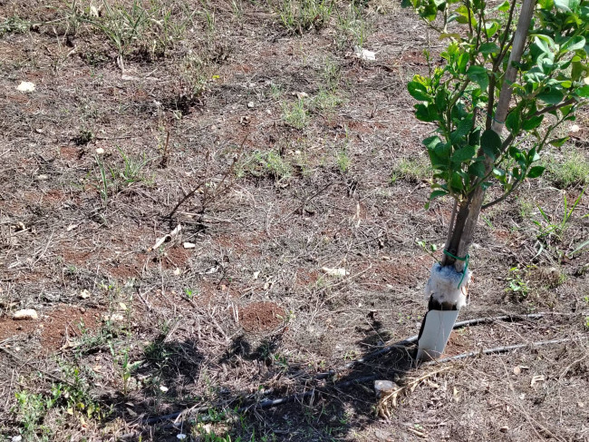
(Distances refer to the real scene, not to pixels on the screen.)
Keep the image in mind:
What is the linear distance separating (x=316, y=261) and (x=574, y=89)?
1.54 m

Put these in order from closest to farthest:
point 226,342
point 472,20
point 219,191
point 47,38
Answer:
point 472,20, point 226,342, point 219,191, point 47,38

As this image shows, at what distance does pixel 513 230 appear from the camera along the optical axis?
347cm

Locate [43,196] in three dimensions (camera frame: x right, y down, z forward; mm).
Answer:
(-1333, -130, 3479)

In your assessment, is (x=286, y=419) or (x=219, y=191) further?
(x=219, y=191)

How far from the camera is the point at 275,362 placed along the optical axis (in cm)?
275

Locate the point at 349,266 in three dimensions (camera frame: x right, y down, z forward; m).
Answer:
(0.27, 0.22, 3.25)

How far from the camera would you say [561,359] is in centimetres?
280

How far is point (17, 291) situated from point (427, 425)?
74.1 inches

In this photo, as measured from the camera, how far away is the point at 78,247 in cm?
323

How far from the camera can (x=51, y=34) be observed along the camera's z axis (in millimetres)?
4676

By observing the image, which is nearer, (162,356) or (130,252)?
(162,356)

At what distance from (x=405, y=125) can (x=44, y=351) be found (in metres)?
2.56

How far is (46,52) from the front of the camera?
4.53 metres

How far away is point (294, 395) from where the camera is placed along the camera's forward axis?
8.64 ft

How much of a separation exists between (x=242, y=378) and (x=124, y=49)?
9.18 ft

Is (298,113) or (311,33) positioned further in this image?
(311,33)

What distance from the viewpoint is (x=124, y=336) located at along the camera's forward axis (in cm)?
283

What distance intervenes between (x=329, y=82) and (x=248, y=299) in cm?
194

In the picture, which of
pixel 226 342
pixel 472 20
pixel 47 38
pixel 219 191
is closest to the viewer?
pixel 472 20

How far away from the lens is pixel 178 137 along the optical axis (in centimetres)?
395

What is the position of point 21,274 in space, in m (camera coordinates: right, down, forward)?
(-1.27, 0.25, 3.06)

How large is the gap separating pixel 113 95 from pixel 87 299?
1703 millimetres
